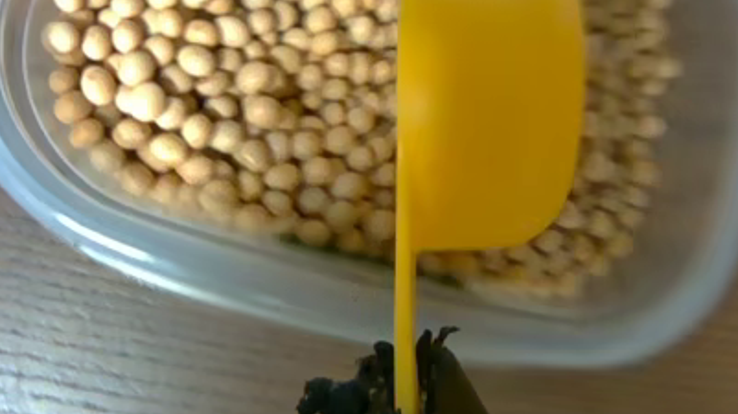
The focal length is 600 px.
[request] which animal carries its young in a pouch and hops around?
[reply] a kangaroo
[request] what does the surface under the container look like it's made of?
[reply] wood or wood-look laminate
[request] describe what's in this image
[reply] A yellow scoop is held over a clear container of round beige beans that sits on a brown wood-grain surface.
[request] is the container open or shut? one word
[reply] Open
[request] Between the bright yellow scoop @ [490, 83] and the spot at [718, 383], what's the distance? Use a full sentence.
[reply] The real-world distance between the bright yellow scoop @ [490, 83] and the spot at [718, 383] is approximately 7 inches.
